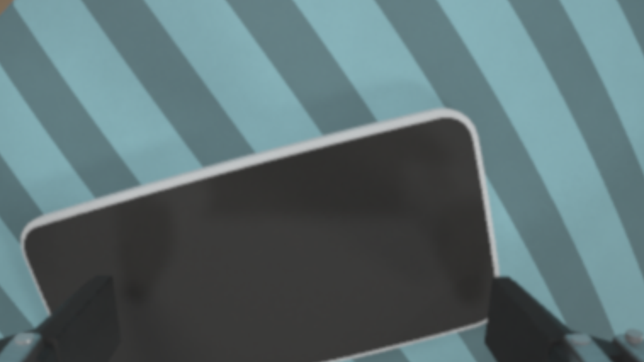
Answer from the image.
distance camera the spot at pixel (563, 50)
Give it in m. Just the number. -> 0.154
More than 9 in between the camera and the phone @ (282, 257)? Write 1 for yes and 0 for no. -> 0
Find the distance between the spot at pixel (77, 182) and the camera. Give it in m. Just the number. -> 0.159
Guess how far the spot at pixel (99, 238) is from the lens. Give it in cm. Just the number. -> 15.5
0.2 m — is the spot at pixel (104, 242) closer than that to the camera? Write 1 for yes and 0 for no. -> 1
